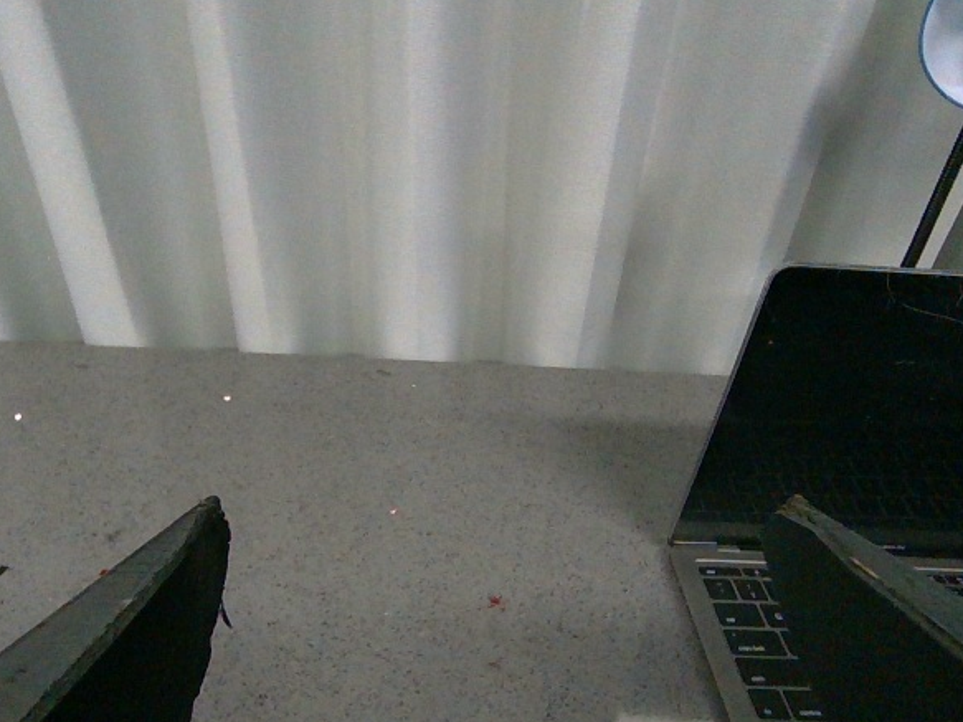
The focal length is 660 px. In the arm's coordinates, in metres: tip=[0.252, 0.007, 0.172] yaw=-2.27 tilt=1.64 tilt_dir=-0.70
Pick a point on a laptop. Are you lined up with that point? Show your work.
Laptop: at (836, 456)
Spot straight below the gripper: below the image
Offset right in the image ≈ 0.232 m
Offset up in the image ≈ 0.243 m
Image right, in the arm's axes = (cos(yaw), sin(yaw)) = (cos(-2.27), sin(-2.27)) = (-0.644, -0.765)
Image up, in the arm's axes = (-sin(yaw), cos(yaw)) = (0.765, -0.644)
Move = offset right × image right + offset up × image up = 0.232 × (-0.644, -0.765) + 0.243 × (0.765, -0.644) = (0.036, -0.334) m
Target = tip + move = (0.252, 0.007) + (0.036, -0.334) = (0.288, -0.327) m
Distance to move = √(0.036² + (-0.334)²) = 0.336 m
Lined up (within 0.02 m)? 0.336 ≥ 0.02, so no
